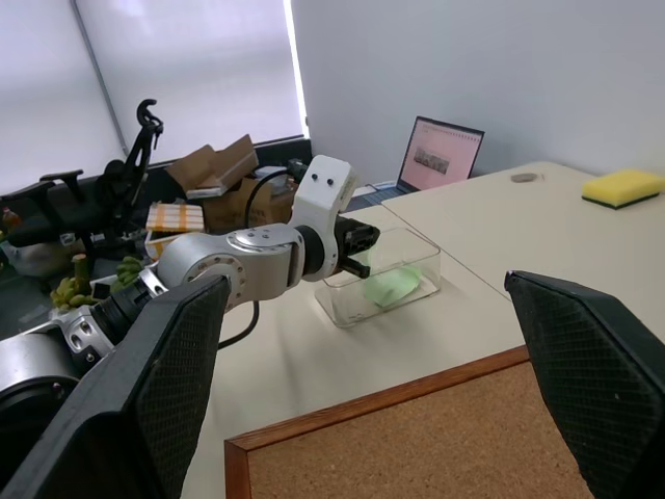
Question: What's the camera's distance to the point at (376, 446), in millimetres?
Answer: 309 mm

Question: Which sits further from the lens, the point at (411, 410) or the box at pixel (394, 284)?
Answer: the box at pixel (394, 284)

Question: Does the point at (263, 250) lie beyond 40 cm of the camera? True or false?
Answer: false

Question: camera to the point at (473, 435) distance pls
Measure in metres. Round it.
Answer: 0.31 m

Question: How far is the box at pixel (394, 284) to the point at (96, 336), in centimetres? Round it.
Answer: 32 cm

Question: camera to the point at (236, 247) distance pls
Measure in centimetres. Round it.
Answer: 31 cm

